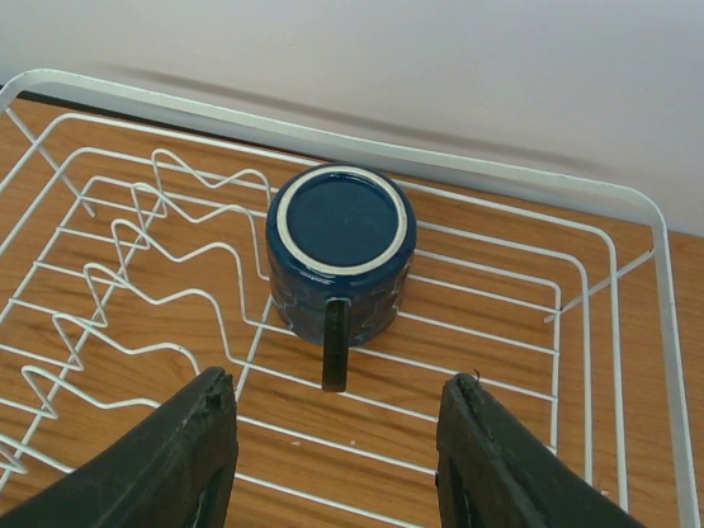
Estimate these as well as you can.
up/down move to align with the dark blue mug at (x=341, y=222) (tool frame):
down: 5.3cm
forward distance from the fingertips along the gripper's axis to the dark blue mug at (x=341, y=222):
17.0cm
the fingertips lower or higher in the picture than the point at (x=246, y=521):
higher
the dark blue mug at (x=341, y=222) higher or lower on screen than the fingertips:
higher
